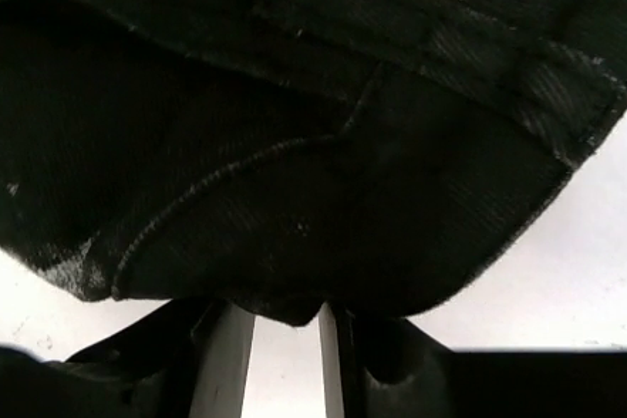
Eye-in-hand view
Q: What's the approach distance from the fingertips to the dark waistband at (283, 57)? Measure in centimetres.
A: 0.6cm.
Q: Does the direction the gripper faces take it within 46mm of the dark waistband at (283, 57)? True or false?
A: False.
